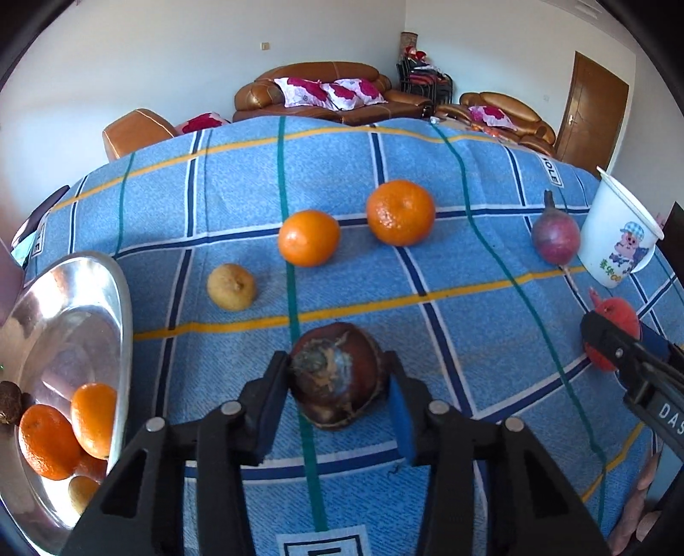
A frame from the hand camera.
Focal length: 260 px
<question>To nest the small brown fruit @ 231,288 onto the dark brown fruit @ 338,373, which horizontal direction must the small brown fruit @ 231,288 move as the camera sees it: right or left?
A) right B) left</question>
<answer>A</answer>
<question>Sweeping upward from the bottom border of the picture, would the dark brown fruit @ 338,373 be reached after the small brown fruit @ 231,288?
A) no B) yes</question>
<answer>A</answer>
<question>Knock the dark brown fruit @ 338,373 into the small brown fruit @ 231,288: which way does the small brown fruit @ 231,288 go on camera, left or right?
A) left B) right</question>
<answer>A</answer>
